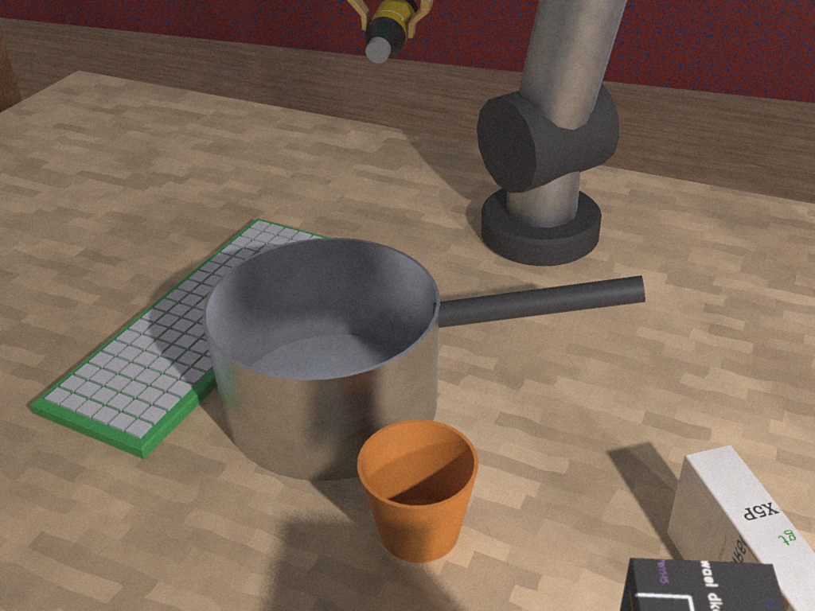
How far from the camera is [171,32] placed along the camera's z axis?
368.4 cm

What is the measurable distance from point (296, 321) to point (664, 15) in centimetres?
254.7

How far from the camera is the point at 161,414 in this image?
80.4cm

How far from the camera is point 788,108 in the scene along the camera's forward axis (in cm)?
301.3

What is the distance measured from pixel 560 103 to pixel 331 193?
1.152 ft

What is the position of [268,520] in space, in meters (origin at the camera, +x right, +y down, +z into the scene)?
(-0.111, 0.172, 0.727)

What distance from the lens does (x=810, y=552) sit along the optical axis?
1.916ft

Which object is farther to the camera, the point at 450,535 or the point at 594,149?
the point at 594,149

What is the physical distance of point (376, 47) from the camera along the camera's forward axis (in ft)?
3.780

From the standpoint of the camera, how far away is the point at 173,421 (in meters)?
0.806

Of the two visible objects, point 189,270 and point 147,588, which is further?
point 189,270

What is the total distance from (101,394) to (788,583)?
0.585 meters

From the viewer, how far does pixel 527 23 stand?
10.484 feet

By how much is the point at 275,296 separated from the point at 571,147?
0.340 meters

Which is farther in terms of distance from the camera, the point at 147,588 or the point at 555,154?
the point at 555,154

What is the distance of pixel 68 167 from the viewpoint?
1.217m

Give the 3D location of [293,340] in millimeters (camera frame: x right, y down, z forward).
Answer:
(-113, 34, 900)
